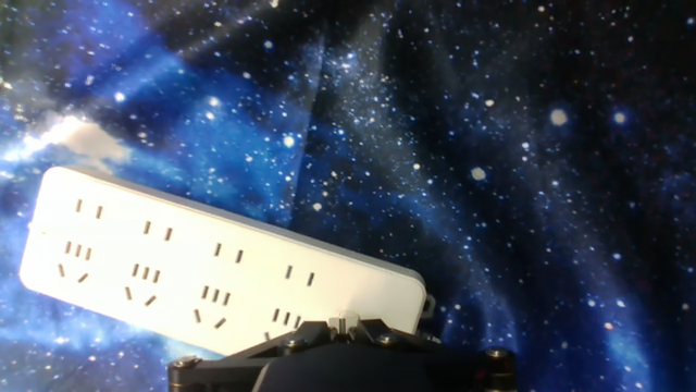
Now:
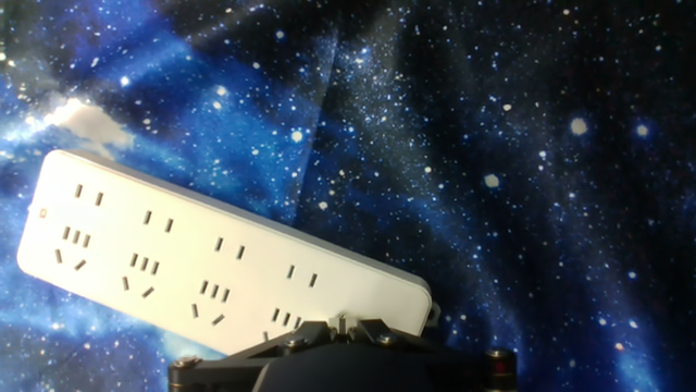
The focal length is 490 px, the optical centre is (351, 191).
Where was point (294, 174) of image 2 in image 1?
[287, 178]
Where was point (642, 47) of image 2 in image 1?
[615, 39]
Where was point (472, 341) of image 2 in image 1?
[467, 329]
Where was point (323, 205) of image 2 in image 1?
[317, 206]
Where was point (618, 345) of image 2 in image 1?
[607, 325]
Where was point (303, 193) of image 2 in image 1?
[298, 196]
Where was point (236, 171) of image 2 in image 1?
[231, 178]
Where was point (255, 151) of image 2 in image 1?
[249, 158]
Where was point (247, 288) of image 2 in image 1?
[247, 290]
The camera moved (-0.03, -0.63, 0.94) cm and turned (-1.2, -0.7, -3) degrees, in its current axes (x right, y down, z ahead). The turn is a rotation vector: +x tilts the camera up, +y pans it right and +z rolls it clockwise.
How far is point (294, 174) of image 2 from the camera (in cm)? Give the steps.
Match in image 1: (287, 178)
Lens distortion: small
Without the rotation = (287, 178) rotated by (1.2, 0.7, 3) degrees = (294, 165)
Disparity in y = 165 - 174 = -9 px, too small to triangulate
Estimated depth ~ 28.7 cm
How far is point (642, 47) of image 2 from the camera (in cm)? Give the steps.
Match in image 1: (615, 39)
Lens distortion: small
Without the rotation = (615, 39) rotated by (1.2, 0.7, 3) degrees = (633, 41)
Disparity in x = 633 - 642 = -9 px, too small to triangulate
Estimated depth ~ 26.3 cm
